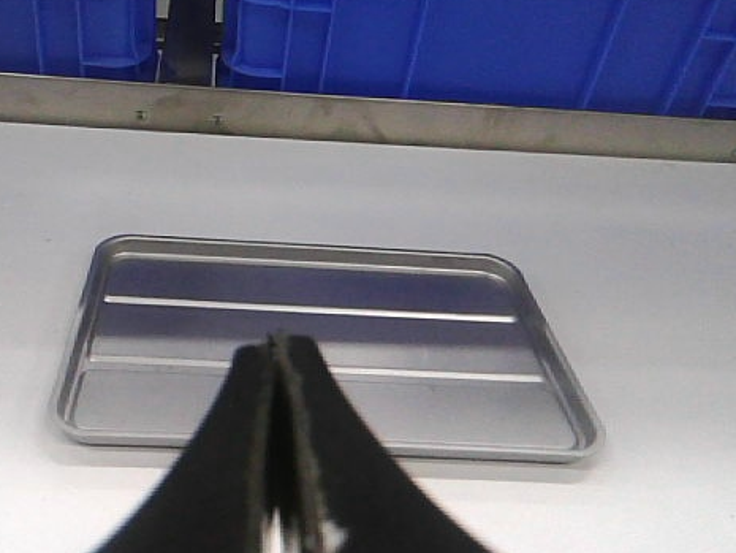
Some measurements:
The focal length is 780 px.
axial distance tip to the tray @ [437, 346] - 240 mm
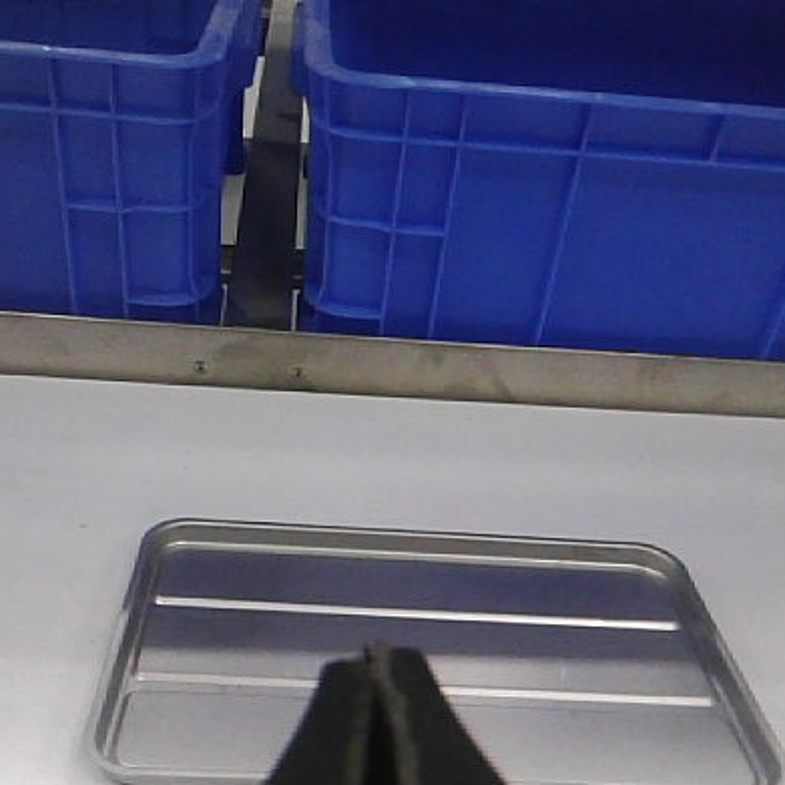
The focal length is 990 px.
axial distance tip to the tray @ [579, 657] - 242 mm
